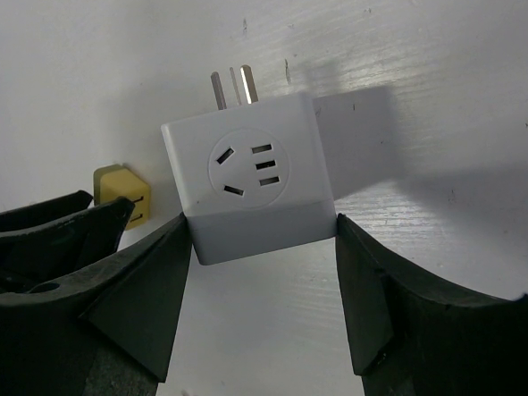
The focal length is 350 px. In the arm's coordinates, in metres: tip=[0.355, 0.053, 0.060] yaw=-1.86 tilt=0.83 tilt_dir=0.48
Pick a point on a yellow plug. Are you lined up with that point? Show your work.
Yellow plug: pixel (114, 181)
Where the gripper would land if lowered vertically: (263, 223)
Error right in the image ≈ -0.181 m
Error up in the image ≈ -0.024 m (measured in the arm's xy plane; from this camera angle, the point appears above the landing spot)
Image right, in the arm's axes = (cos(yaw), sin(yaw)) = (cos(-1.86), sin(-1.86)) = (-0.285, -0.958)
Image up, in the arm's axes = (-sin(yaw), cos(yaw)) = (0.958, -0.285)
Move = error right × image right + error up × image up = -0.181 × (-0.285, -0.958) + (-0.024) × (0.958, -0.285) = (0.029, 0.180) m
Goal = tip + move = (0.355, 0.053) + (0.029, 0.180) = (0.384, 0.233) m
Length of the move = √(0.029² + 0.180²) = 0.182 m
Lined up (within 0.02 m)? 0.182 ≥ 0.02, so no
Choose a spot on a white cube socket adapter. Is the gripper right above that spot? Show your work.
White cube socket adapter: pixel (249, 167)
Where the gripper would land if lowered vertically: (263, 223)
Error right in the image ≈ 0.004 m
Error up in the image ≈ 0.028 m
Image right, in the arm's axes = (cos(yaw), sin(yaw)) = (cos(-1.86), sin(-1.86)) = (-0.285, -0.958)
Image up, in the arm's axes = (-sin(yaw), cos(yaw)) = (0.958, -0.285)
Move = error right × image right + error up × image up = 0.004 × (-0.285, -0.958) + 0.028 × (0.958, -0.285) = (0.026, -0.012) m
Goal = tip + move = (0.355, 0.053) + (0.026, -0.012) = (0.381, 0.041) m
Length of the move = √(0.026² + (-0.012)²) = 0.029 m
Lined up (within 0.02 m)? 0.029 ≥ 0.02, so no
